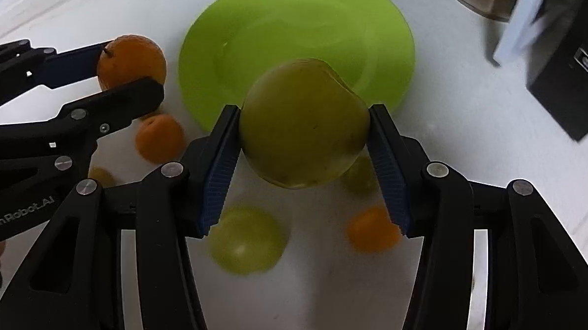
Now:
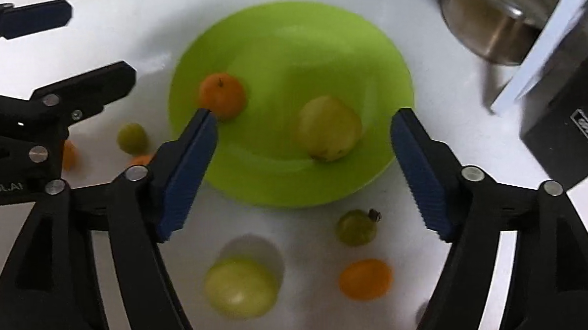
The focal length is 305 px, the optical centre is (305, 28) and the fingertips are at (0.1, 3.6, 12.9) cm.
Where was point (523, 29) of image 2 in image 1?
out of view
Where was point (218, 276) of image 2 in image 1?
[222, 226]
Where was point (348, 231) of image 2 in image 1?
[354, 179]
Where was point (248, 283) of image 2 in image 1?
[250, 232]
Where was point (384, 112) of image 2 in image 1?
[387, 69]
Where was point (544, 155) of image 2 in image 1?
[552, 104]
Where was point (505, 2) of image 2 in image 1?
out of view
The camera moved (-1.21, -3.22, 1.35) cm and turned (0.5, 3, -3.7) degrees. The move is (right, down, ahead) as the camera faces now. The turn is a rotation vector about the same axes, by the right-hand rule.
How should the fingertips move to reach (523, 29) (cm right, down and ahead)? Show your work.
Same point in image 1: out of view, so can't triangulate
Estimated depth: about 25.0 cm
Right of the camera: about 22.1 cm
Down from the camera: about 0.2 cm
From the fingertips = (right, down, depth) - fingertips = (22.1, 0.2, 25.0) - (0.1, 3.6, 12.9) = (22.0, -3.4, 12.1) cm
Is that point where the fingertips would close? no
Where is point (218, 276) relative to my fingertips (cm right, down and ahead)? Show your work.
Same point in image 1: (222, 226)
Lens distortion: too large to triangulate
Estimated depth: about 13.2 cm
Right of the camera: about -5.2 cm
Down from the camera: about 14.9 cm
From the fingertips = (right, down, depth) - fingertips = (-5.2, 14.9, 13.2) - (0.1, 3.6, 12.9) = (-5.3, 11.3, 0.3) cm
Is that point where the fingertips would close? no
